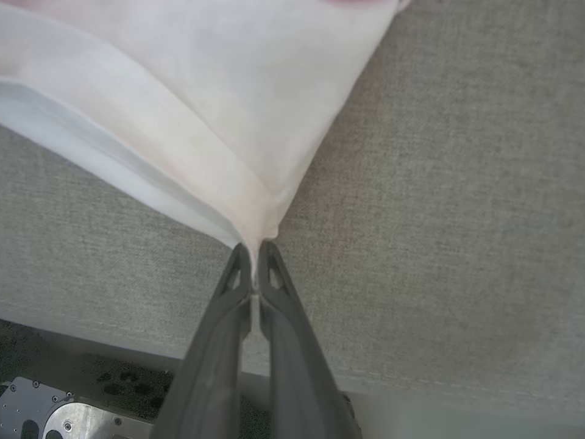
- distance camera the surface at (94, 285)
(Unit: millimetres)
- Around 112 millimetres
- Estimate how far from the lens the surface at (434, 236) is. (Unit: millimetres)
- Around 98 millimetres
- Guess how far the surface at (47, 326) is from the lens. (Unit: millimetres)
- Around 123 millimetres
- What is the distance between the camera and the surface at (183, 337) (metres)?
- Around 0.117 metres
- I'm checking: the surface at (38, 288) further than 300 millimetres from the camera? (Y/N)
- N
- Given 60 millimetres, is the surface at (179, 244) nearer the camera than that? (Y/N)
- N
